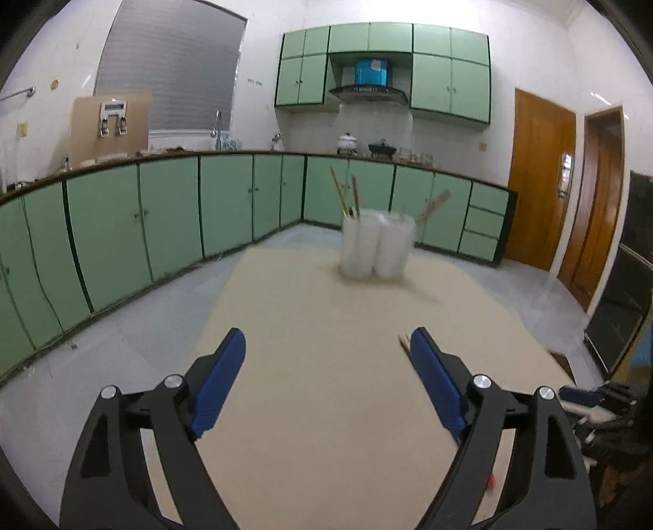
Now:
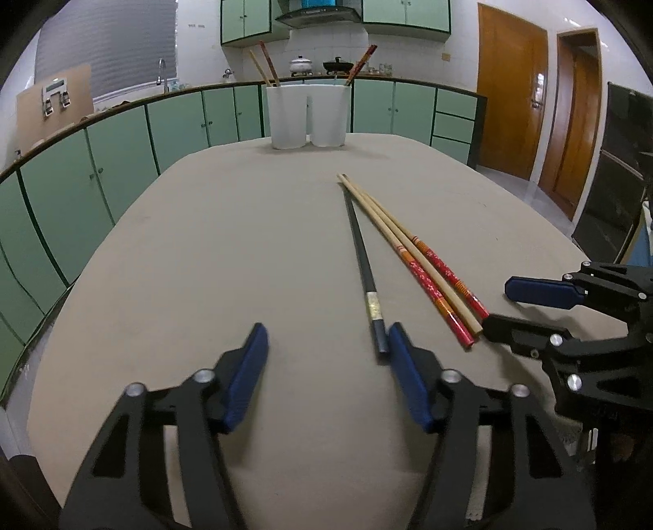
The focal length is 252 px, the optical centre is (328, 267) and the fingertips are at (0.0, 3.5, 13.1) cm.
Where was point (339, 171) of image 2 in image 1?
[403, 329]
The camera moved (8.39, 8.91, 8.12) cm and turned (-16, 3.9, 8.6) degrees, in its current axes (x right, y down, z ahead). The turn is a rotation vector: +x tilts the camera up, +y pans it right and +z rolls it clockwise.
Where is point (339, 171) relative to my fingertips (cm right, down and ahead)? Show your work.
Match in image 1: (403, 329)
Lens distortion: too large to triangulate
Depth ≈ 32.3 cm
Right of the camera ≈ 1.5 cm
Down from the camera ≈ -12.9 cm
From the fingertips = (right, down, depth) - fingertips = (1.5, -12.9, 32.3) - (0.0, 3.5, 13.1) = (1.5, -16.4, 19.2) cm
Between the fingers? no
